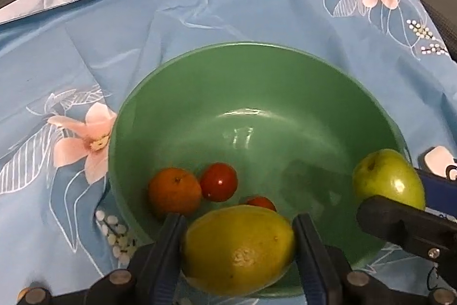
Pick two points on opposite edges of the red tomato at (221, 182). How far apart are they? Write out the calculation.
Real span ≈ 2.9 cm
Endpoints: (200, 182), (237, 182)
Span in pixels = 237 − 200 = 37 px
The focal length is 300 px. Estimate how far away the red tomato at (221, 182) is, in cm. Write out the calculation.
Depth = focal length × real span ÷ span in pixels = 300 × 2.9 ÷ 37 = 23.5 cm
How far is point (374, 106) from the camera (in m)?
0.218
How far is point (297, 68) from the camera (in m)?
0.254
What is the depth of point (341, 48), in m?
0.370
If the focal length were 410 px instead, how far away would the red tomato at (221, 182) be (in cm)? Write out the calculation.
Depth = focal length × real span ÷ span in pixels = 410 × 2.9 ÷ 37 = 32.1 cm
